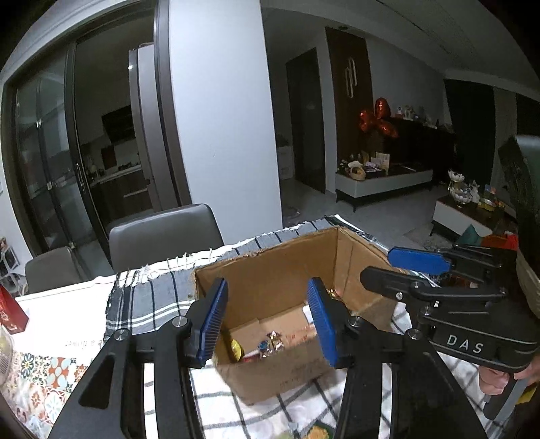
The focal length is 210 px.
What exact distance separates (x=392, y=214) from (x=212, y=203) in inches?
79.91

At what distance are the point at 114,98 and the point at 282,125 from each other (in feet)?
9.526

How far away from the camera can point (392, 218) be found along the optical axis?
2.071 m

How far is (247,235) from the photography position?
1.519 m

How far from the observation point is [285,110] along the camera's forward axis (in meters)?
3.121

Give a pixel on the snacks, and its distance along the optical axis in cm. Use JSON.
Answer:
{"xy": [267, 346], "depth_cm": 28.9}

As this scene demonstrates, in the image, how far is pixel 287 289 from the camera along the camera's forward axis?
0.334m

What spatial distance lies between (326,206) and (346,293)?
2.257 meters

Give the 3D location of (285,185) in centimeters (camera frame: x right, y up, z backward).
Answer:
(29.4, 71.8, -333.3)

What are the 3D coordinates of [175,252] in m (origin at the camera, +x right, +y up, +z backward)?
(-0.274, -0.067, -0.577)

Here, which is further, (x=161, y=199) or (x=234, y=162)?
(x=161, y=199)

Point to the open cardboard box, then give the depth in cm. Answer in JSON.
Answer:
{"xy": [280, 270], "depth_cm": 30.9}

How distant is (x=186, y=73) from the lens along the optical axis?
0.888 metres

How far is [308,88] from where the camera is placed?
2.399 m

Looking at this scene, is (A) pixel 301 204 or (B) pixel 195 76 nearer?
(B) pixel 195 76

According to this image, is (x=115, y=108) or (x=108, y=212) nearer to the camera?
(x=115, y=108)

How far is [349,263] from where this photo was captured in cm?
31.7

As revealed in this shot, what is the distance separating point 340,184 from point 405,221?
2.991 feet

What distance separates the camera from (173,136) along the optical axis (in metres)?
1.047
